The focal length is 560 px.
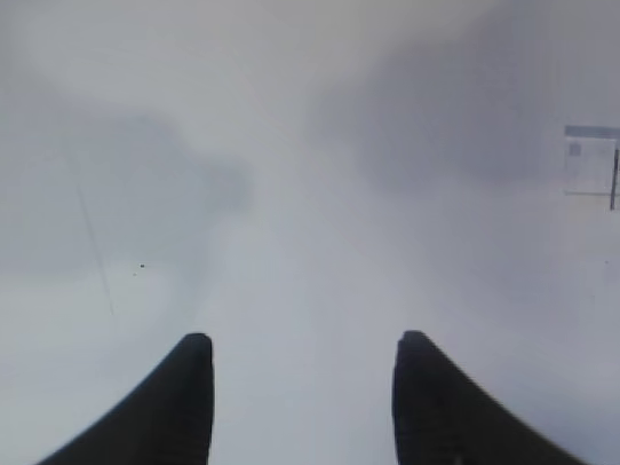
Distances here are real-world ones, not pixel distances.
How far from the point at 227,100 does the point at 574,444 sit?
0.225 metres

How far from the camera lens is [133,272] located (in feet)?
0.763

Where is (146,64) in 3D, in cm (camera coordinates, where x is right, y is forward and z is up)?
(-6.6, 22.6, 6.8)

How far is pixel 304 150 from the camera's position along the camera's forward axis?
0.238 meters

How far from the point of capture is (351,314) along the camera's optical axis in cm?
24.8

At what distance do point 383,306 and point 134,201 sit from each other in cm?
11.6

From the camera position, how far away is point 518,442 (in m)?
0.079

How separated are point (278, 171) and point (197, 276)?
56 mm

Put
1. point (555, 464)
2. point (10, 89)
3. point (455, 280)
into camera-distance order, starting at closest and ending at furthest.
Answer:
point (555, 464), point (10, 89), point (455, 280)

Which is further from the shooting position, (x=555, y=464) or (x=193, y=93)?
(x=193, y=93)

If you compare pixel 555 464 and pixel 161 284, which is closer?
pixel 555 464

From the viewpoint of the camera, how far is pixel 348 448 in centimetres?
25.5

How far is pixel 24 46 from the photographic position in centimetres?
21.9

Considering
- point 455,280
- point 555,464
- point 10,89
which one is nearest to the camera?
point 555,464

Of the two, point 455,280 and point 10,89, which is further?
point 455,280

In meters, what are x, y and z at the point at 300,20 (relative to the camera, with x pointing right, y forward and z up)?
(-0.004, 0.233, 0.088)

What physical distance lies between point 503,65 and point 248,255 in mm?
138

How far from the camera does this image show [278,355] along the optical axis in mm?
245

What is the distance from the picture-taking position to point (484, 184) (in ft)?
0.828

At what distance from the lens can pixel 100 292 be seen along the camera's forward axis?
23.2 centimetres

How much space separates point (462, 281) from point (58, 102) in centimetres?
18.7

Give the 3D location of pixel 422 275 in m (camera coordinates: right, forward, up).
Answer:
(0.050, 0.252, -0.019)

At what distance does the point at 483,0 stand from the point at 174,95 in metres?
0.138
